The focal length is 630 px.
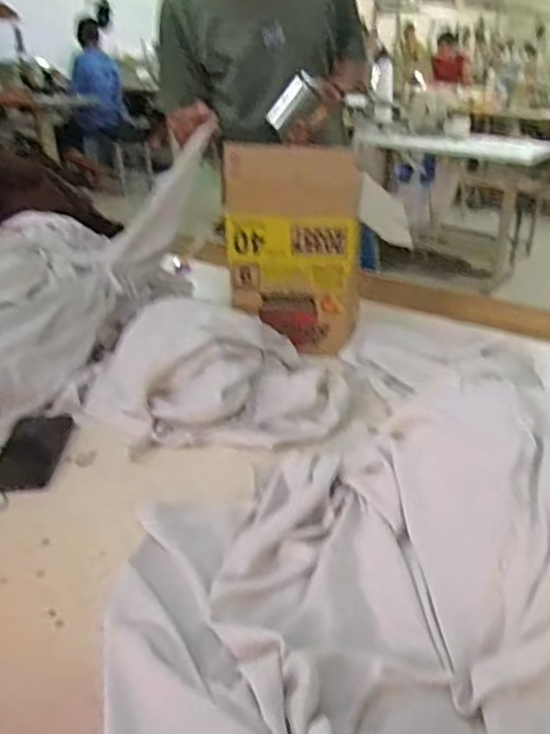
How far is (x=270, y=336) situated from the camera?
1.020m

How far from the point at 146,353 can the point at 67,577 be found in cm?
35.4

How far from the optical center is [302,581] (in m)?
0.608

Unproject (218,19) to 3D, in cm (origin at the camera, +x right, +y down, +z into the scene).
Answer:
(-11.4, -73.2, 144.9)

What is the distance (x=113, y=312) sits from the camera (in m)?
1.068

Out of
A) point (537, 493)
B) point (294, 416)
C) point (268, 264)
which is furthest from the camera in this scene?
point (268, 264)

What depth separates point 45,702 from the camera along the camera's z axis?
520mm

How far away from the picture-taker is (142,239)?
116.0 cm

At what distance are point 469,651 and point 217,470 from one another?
0.392 meters

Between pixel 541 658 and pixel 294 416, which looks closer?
pixel 541 658

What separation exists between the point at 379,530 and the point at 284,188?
60.5 cm

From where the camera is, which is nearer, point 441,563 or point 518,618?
point 518,618

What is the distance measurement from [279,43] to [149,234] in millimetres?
640

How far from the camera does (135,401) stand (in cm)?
89.1

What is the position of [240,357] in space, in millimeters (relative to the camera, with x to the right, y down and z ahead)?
(-48, -10, 927)

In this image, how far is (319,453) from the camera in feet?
2.465

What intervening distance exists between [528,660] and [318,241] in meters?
0.701

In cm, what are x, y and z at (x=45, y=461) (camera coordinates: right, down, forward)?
(-29.7, 12.6, 83.6)

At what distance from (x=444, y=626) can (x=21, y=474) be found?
0.551m

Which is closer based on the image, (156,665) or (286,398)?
(156,665)

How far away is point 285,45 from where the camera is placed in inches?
59.96

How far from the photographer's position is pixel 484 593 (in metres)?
0.536

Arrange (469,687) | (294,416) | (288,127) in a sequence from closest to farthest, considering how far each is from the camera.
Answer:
1. (469,687)
2. (294,416)
3. (288,127)
